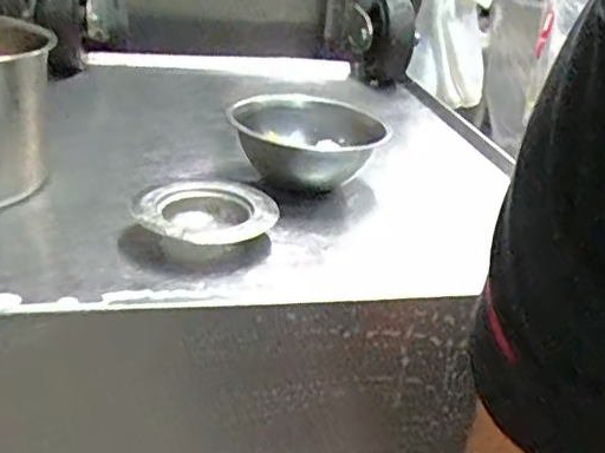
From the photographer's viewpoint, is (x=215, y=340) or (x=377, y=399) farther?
(x=377, y=399)

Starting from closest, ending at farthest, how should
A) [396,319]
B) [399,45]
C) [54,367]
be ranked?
[54,367] → [396,319] → [399,45]

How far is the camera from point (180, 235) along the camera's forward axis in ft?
1.603

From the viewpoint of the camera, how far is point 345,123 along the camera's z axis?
0.702 meters

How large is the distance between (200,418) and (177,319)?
8.5 cm

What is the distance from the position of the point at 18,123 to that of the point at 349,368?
32.4 cm

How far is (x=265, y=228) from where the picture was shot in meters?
0.530

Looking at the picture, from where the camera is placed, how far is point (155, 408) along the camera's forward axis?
1.553ft

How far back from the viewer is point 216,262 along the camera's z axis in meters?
0.503

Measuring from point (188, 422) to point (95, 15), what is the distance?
2.182ft

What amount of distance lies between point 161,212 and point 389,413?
0.786 ft

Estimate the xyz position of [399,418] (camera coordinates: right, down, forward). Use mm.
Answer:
(79, 155, 546)

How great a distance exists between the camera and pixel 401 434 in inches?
21.88

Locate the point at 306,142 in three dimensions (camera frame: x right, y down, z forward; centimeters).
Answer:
(0.4, -8.6, 69.5)

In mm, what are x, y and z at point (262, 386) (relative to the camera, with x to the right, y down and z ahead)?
(-28, 115, 492)

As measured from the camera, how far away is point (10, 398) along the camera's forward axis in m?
0.441

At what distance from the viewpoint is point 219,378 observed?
476 millimetres

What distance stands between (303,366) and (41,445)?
182 millimetres

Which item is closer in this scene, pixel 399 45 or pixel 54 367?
pixel 54 367

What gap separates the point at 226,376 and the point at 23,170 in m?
0.272

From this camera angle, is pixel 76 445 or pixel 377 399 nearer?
pixel 76 445

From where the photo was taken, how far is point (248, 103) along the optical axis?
666mm

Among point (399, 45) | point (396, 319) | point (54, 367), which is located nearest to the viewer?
point (54, 367)
